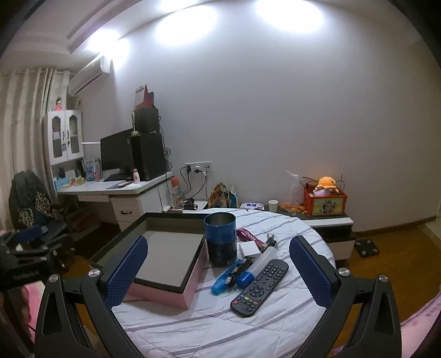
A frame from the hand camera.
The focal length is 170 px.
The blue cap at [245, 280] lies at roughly 27.6 cm from the camera.
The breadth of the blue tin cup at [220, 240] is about 6.1 cm.
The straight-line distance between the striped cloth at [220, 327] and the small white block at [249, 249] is 20.1 cm.
